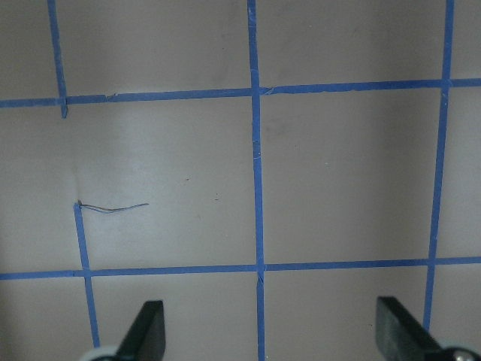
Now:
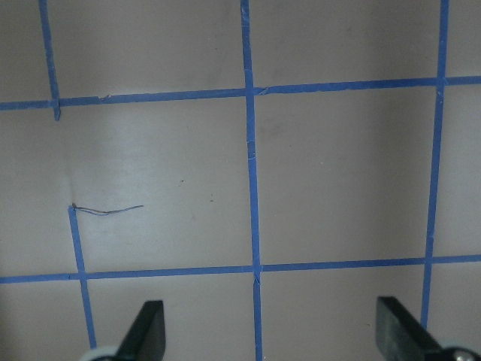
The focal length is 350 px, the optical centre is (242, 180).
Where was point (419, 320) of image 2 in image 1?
[421, 320]
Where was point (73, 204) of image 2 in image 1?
[78, 201]
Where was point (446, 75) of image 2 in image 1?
[451, 77]
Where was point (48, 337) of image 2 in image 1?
[51, 334]
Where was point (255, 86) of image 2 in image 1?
[261, 86]
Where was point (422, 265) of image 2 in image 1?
[425, 267]
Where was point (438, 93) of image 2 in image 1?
[443, 95]
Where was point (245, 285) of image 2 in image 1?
[248, 284]
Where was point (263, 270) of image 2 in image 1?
[267, 269]
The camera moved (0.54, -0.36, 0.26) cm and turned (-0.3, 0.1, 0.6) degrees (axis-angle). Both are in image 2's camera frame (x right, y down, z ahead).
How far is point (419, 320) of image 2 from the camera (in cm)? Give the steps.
Match in image 1: (421, 320)
Lens distortion: small
Without the rotation = (421, 320) rotated by (0.3, -0.1, -0.6) degrees = (421, 316)
Shift in y = 316 − 320 = -4 px, too small to triangulate
Estimated depth ≈ 50.4 cm
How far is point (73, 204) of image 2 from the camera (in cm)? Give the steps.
Match in image 1: (78, 201)
Lens distortion: small
Without the rotation = (78, 201) rotated by (0.3, -0.1, -0.6) degrees = (78, 201)
Shift in x = 78 − 73 = 5 px, too small to triangulate
Estimated depth ≈ 47.2 cm
